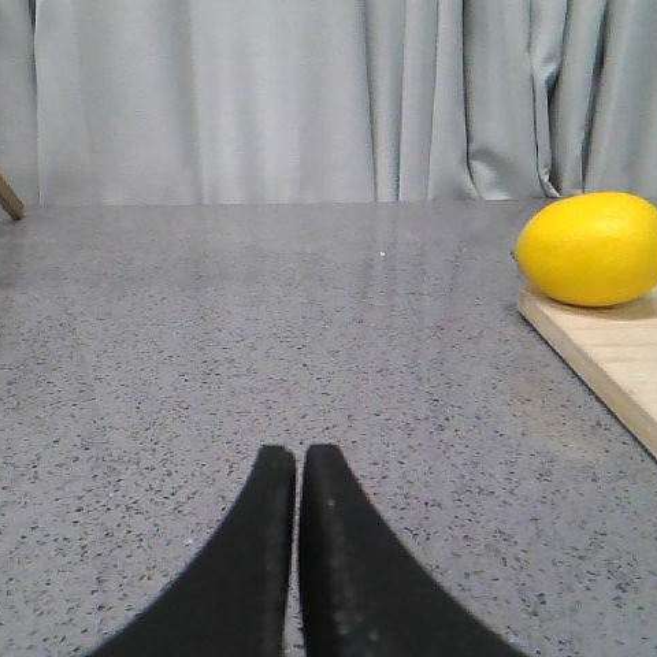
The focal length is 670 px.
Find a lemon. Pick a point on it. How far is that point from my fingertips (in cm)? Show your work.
Where the fingertips would meet: pixel (298, 492), depth ~ 11.6 cm
Lemon: pixel (598, 247), depth ~ 37.5 cm
Ahead = object depth - fingertip depth = 37.5 - 11.6 = 25.9 cm
Right of the fingertips ~ 16.5 cm
Down from the fingertips ~ -6.3 cm
Distance = sqrt(ahead**2 + right**2 + down**2) = sqrt(25.9**2 + 16.5**2 + (-6.3)**2) = 31.3 cm
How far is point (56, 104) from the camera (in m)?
0.731
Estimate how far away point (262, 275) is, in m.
0.537
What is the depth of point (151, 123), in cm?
75.1
